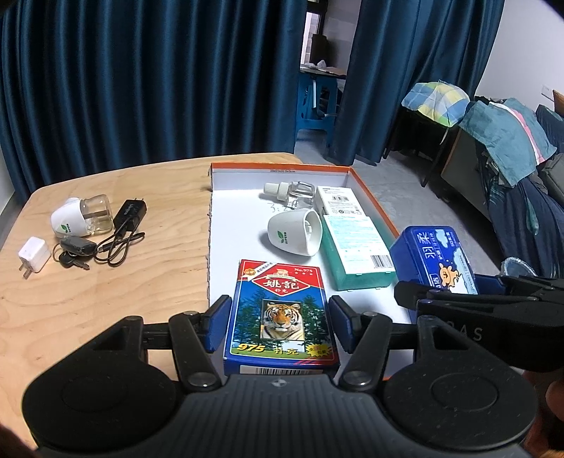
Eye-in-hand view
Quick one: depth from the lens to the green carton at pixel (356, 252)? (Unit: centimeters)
That's 29.8cm.
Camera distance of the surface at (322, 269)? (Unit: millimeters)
I'd say 315mm.
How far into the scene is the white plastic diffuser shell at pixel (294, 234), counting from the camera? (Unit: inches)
I'd say 11.5in.
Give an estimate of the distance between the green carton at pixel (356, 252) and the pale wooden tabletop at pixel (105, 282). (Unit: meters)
The distance is about 0.301m.
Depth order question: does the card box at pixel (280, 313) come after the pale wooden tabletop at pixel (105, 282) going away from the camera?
no
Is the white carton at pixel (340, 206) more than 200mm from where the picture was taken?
yes
